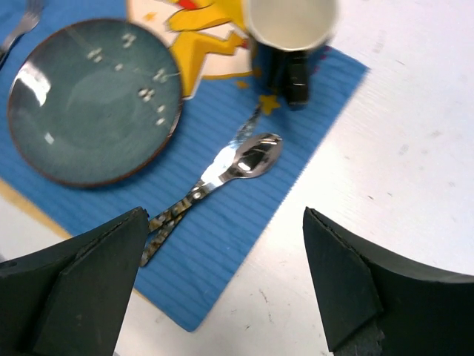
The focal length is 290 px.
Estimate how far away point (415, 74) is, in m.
0.349
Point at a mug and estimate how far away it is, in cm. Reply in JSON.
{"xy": [290, 31], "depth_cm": 24.9}
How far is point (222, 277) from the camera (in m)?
0.313
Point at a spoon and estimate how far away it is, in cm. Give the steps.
Pixel: (257, 155)
Edge pixels: (158, 230), (279, 137)
Span in the image = √((279 - 158)² + (230 - 137)²) = 153 px
True span ≈ 17.1 cm
Depth = focal length × true span / span in the image = 290 × 17.1 / 153 = 32.4 cm
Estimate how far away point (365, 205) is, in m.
0.324
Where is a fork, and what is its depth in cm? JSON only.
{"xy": [30, 18], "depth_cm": 39.0}
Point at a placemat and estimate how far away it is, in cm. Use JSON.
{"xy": [188, 274], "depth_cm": 31.8}
